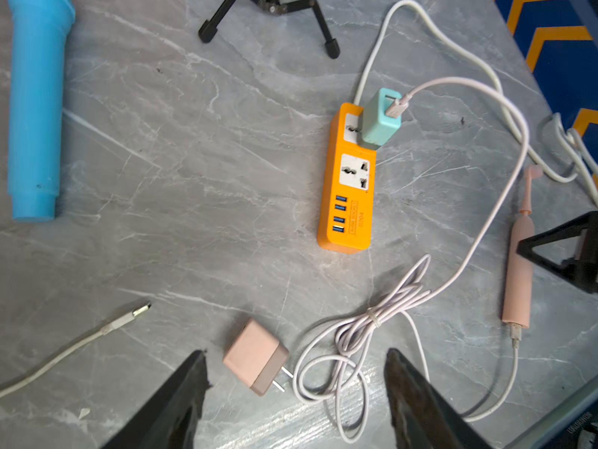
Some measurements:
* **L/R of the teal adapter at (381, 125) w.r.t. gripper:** right
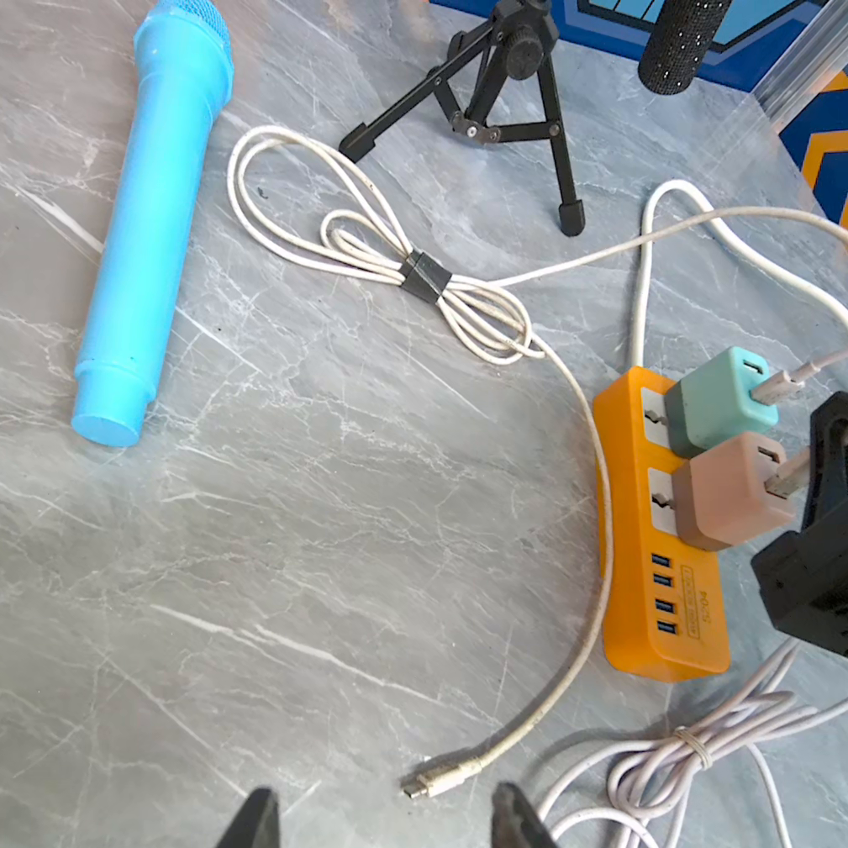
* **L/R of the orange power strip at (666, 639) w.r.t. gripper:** right
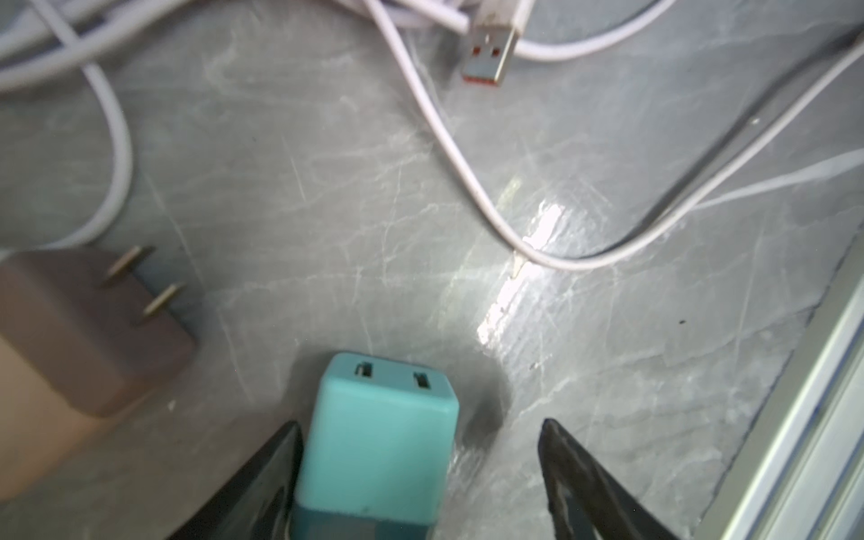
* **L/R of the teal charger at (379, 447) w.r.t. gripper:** left
